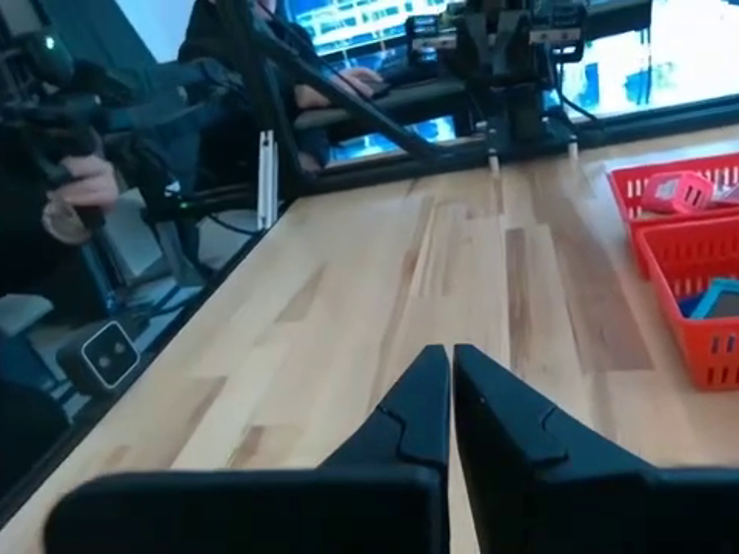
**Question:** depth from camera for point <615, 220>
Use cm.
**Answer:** about 46.3 cm

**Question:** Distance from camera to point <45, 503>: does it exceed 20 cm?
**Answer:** yes

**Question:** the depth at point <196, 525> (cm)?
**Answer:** about 3.7 cm

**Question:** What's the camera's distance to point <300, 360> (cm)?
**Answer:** about 39.9 cm

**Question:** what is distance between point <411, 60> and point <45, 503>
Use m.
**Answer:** about 0.498 m

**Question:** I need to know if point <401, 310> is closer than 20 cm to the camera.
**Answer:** no

